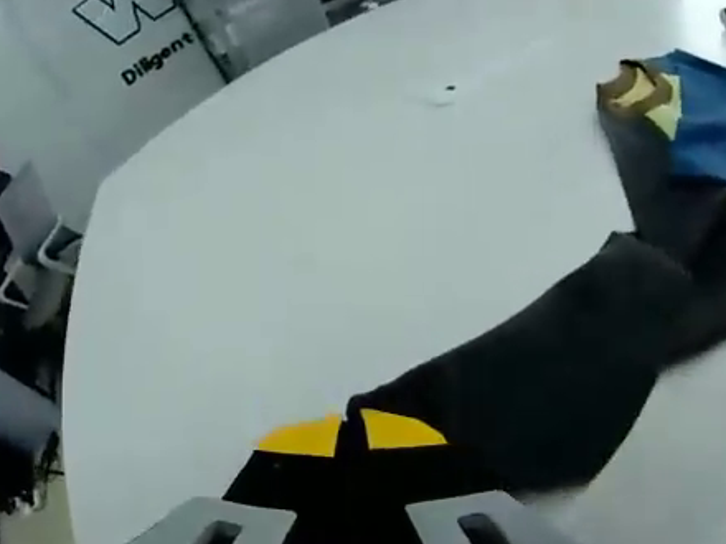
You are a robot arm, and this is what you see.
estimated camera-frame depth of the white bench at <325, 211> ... 24.7 cm
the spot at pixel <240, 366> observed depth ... 18.5 cm
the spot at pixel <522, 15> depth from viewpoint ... 41.8 cm
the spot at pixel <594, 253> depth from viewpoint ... 15.5 cm
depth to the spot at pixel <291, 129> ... 36.3 cm
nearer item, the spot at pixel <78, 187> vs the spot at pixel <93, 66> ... the spot at pixel <93, 66>
